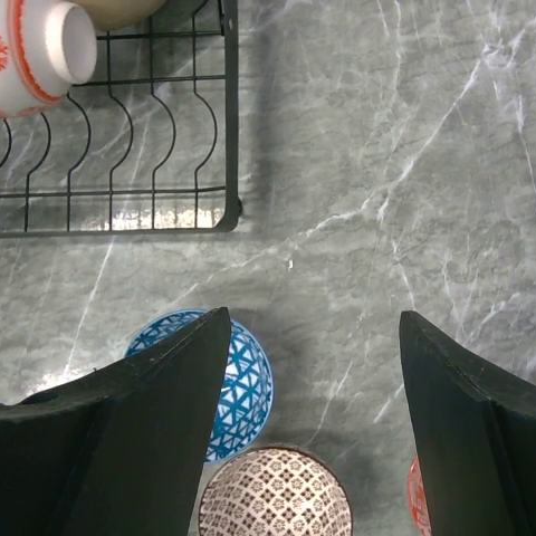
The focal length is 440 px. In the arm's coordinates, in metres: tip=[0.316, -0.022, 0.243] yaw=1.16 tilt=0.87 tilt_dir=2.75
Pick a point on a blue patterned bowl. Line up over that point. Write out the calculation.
Blue patterned bowl: at (248, 385)
Spot straight below the gripper: (332, 285)
Offset right in the image ≈ -0.069 m
Offset up in the image ≈ -0.084 m
Image right, in the arm's axes = (cos(yaw), sin(yaw)) = (cos(1.16), sin(1.16)) = (0.399, 0.917)
Image up, in the arm's axes = (-sin(yaw), cos(yaw)) = (-0.917, 0.399)
Move = offset right * image right + offset up * image up = -0.069 * (0.399, 0.917) + (-0.084) * (-0.917, 0.399) = (0.049, -0.097) m
Goal = tip + move = (0.316, -0.022) + (0.049, -0.097) = (0.365, -0.119) m
Length of the move = sqrt(0.049^2 + (-0.097)^2) = 0.109 m
Lined up already (within 0.02 m)? 0.109 >= 0.02, so no
